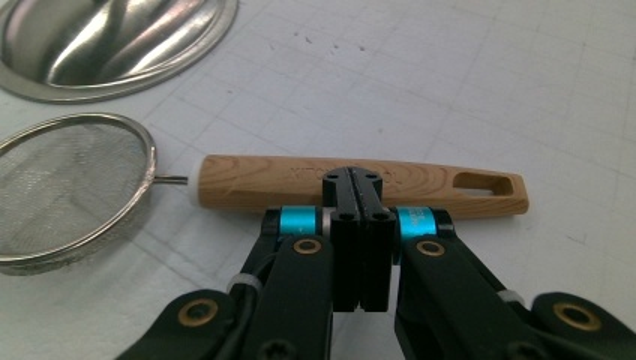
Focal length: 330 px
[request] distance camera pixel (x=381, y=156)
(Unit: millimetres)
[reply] The camera is separated from pixel (x=381, y=156) by 142 mm.
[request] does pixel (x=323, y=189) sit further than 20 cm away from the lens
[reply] No.
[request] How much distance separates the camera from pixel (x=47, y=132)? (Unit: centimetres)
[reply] Measured from the camera, pixel (x=47, y=132) is 15.3 cm away.
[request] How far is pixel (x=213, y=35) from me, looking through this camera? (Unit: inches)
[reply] In camera coordinates, pixel (x=213, y=35) has a depth of 7.2 in.
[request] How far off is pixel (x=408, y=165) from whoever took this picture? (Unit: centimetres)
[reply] Pixel (x=408, y=165) lies at roughly 12.0 cm from the camera.
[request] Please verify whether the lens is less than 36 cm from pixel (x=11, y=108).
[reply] Yes.
